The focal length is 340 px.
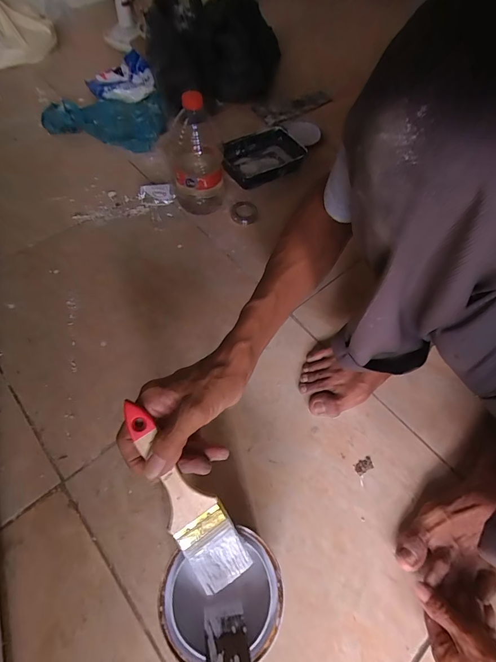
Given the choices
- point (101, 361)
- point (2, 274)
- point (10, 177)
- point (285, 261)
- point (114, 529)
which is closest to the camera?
point (285, 261)

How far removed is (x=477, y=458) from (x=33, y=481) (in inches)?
22.66

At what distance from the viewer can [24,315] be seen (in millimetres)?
561

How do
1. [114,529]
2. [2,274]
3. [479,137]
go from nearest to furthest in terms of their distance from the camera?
[479,137] < [114,529] < [2,274]

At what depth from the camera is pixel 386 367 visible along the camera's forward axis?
40.7 cm

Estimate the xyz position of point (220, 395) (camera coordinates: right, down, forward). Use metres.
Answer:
(-0.024, 0.055, 0.299)

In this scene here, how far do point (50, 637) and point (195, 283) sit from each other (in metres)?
0.489

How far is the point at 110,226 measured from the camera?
2.170ft

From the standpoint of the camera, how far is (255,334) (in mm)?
336

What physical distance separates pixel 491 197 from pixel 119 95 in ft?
3.081

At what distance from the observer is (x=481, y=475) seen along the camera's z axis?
1.395ft

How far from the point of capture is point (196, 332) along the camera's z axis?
1.821 ft

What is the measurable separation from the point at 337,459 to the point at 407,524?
10.8 centimetres

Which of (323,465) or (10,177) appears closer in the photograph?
(323,465)

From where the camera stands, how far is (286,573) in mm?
402

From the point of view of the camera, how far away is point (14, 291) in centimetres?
58.5

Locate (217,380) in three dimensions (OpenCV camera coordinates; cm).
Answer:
(-2.7, 4.4, 30.3)

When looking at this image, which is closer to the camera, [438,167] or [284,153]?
[438,167]

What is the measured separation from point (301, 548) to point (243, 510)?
0.081m

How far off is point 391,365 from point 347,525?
0.679ft

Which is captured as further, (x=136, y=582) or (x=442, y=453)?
(x=442, y=453)

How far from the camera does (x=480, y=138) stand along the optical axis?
0.144 m

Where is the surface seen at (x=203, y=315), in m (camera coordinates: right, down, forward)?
(-0.073, -0.026, 0.571)
